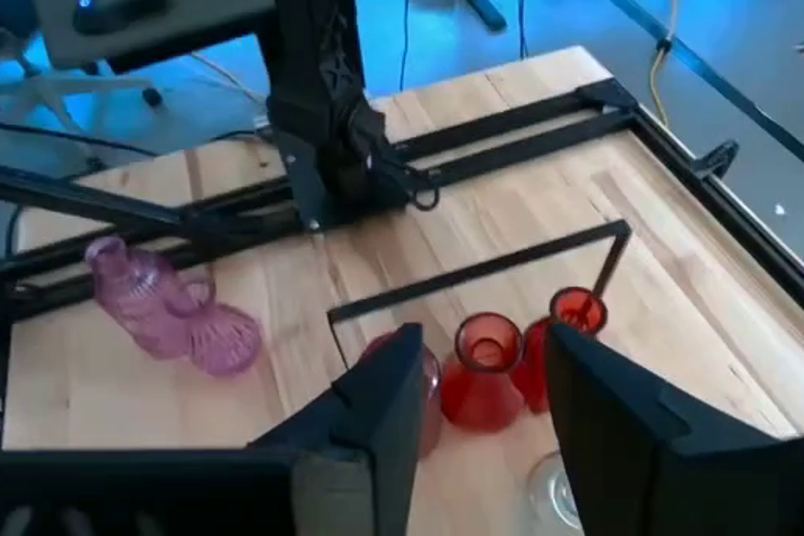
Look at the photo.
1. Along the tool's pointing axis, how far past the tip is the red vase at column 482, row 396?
Still 18.8 cm.
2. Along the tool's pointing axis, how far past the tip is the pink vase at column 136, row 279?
Still 27.3 cm.
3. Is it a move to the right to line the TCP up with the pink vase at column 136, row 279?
no
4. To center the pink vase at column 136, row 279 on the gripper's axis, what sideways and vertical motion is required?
Move the gripper 25.2 cm to the left and 10.4 cm down.
